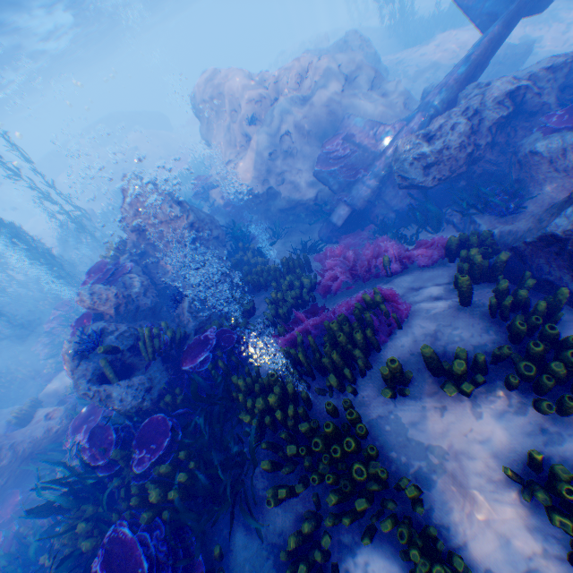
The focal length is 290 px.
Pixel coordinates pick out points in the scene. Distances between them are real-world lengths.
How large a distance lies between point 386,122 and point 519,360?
419 inches

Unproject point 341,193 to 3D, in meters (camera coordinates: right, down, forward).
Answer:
(2.11, -3.55, 10.98)

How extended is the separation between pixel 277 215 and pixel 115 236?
14.5 m

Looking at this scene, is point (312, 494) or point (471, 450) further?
point (312, 494)

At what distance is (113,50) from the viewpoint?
145 feet

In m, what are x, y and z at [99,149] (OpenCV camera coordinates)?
(-22.62, -16.55, 34.72)

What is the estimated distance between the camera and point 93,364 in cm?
601

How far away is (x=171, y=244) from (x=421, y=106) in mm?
9727

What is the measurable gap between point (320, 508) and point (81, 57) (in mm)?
53148

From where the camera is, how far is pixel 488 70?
14367 millimetres

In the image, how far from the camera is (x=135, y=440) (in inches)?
201

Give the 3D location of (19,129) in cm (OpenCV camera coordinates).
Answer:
(-5644, -3318, 6050)

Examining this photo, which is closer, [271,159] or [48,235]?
[271,159]

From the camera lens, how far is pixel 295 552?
150 inches

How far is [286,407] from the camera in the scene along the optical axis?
4.76 m

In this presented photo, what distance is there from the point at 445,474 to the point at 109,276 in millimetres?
9325

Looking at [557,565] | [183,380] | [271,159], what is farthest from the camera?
[271,159]

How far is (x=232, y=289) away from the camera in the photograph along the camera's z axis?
821cm

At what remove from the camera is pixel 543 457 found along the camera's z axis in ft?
10.8

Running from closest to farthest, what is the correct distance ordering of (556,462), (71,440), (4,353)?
(556,462)
(71,440)
(4,353)

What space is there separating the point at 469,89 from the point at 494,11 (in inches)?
135

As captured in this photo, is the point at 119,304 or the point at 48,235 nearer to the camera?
the point at 119,304

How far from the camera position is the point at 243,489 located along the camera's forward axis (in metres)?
4.39
